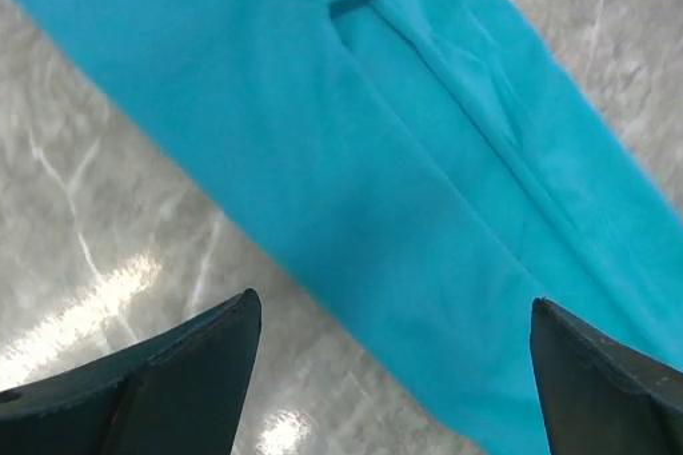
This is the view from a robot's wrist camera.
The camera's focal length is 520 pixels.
left/right shift for the teal cloth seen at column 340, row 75	3.8 cm left
the teal cloth depth along approach from fingertips	17.7 cm
